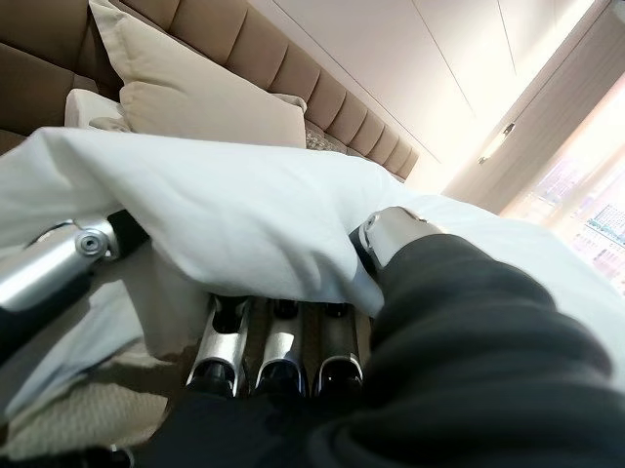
Locate a beige pillow with one point.
Answer: x=204, y=97
Is it the spot at x=524, y=110 or the padded brown headboard at x=293, y=58 that's farther from the camera?
Answer: spot at x=524, y=110
